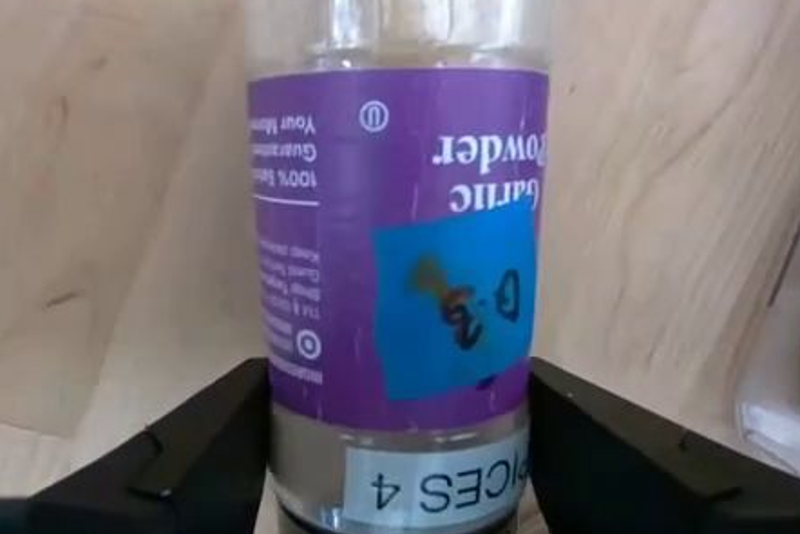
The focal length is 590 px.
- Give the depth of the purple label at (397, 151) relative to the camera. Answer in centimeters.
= 7.4
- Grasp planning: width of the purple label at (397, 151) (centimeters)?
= 4.0
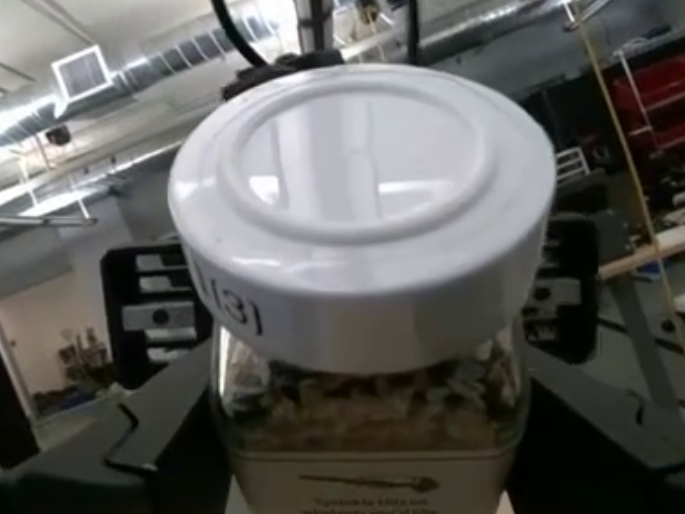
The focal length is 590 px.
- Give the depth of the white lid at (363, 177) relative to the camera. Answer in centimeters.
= 7.1
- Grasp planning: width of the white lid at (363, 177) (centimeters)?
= 4.3
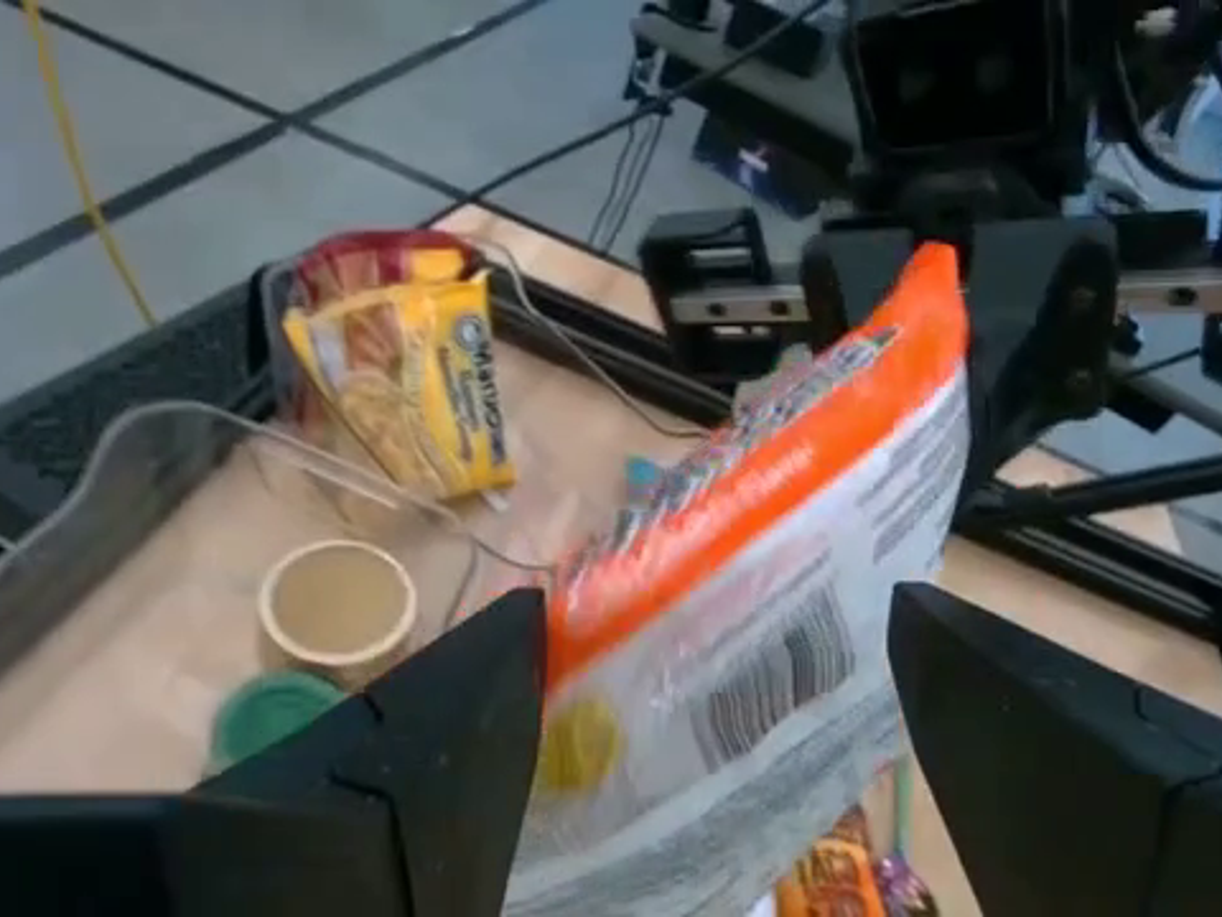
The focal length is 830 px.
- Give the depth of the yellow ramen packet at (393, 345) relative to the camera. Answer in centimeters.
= 45.5
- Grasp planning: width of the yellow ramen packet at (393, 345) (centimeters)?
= 10.0
